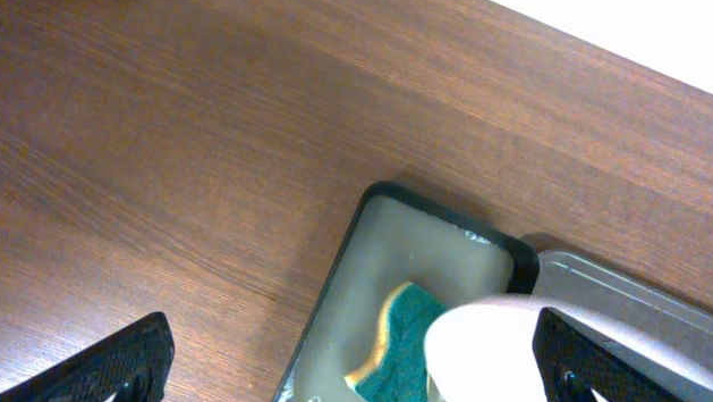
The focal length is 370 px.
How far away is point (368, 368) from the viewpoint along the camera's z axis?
35.5 centimetres

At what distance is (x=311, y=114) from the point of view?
405mm

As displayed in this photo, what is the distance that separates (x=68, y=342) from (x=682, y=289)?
64.6 cm

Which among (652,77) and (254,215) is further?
(652,77)

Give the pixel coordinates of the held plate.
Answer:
(484, 353)

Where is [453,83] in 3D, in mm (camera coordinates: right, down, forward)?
(113, -136, 426)

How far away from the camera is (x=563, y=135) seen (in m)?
0.426

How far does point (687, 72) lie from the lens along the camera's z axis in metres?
0.438

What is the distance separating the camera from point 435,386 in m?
0.350

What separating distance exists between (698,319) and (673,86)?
0.905 feet

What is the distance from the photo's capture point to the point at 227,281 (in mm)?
370

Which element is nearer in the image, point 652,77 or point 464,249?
point 464,249

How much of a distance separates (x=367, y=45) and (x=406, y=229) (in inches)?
8.50

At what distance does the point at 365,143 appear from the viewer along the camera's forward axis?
15.94 inches

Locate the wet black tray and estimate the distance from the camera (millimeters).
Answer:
(345, 268), 378 millimeters

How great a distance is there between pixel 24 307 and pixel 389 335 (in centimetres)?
35.3

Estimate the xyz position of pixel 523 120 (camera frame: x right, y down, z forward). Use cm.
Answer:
(19.3, -9.3, 42.5)

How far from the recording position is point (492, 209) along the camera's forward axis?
0.405m
